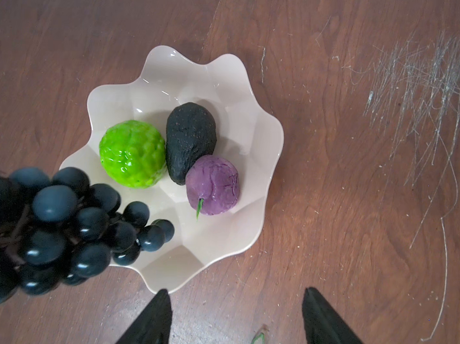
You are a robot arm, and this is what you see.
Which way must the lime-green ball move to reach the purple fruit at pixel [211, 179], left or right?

right

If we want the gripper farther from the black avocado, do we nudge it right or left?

right

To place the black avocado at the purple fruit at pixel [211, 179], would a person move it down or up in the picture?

down

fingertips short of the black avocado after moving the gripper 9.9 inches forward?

No

